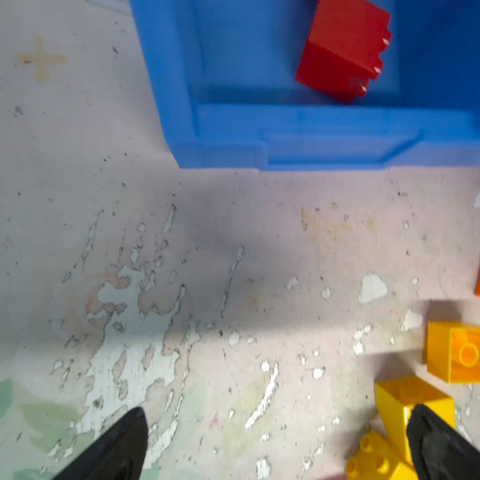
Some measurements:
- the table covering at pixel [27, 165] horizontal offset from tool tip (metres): left by 0.137
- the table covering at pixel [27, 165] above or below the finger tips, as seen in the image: above
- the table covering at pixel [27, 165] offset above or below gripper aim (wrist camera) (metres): up by 0.064
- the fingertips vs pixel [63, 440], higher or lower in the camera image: higher
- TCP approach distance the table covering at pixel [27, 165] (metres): 0.090
